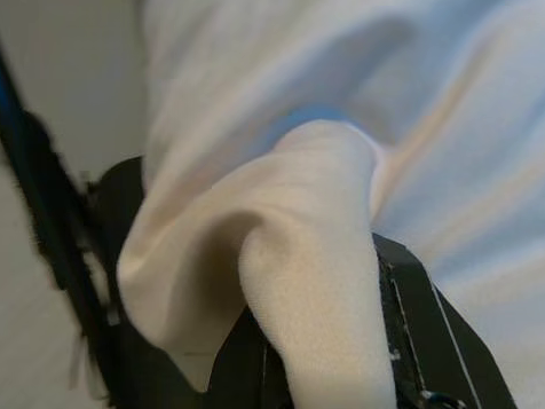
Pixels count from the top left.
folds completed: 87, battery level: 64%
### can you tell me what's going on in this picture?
a black gripper is up close to some pale, soft fabric, with a fold of it bunched up between the jaws.

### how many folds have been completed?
87 folds have been completed.

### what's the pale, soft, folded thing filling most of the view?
a piece of cloth

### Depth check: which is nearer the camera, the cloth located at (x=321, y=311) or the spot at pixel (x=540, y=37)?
The cloth located at (x=321, y=311)

